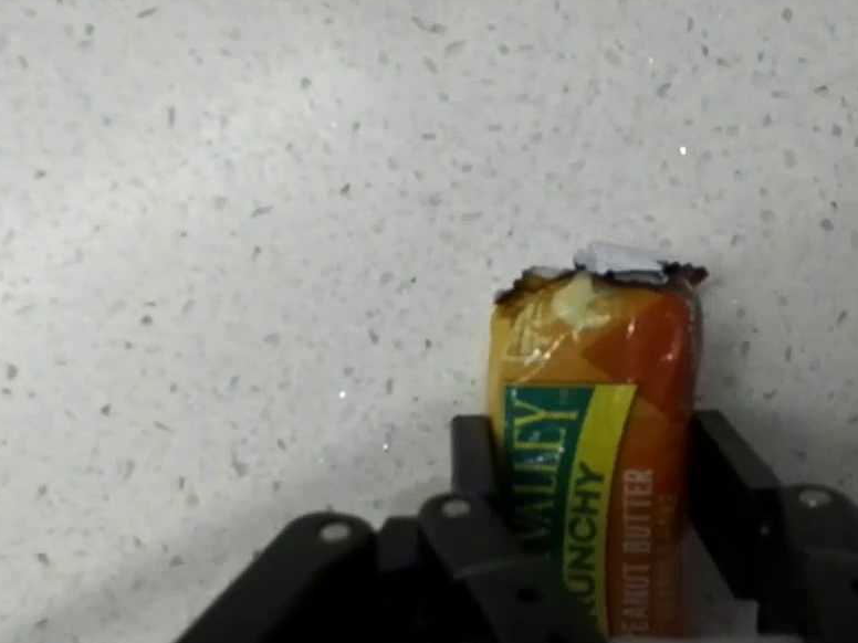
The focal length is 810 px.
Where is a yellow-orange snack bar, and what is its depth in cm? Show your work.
Pixel: (597, 352)
Edge pixels: (494, 439), (687, 452)
Apparent span = √((687 - 494)² + (452 - 439)²) = 193 px
Real span ≈ 3.7 cm
Distance from the camera = focal length × real span / apparent span = 810 × 3.7 / 193 = 15.5 cm
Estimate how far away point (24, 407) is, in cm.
17.7
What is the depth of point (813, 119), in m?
0.176
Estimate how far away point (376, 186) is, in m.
0.175
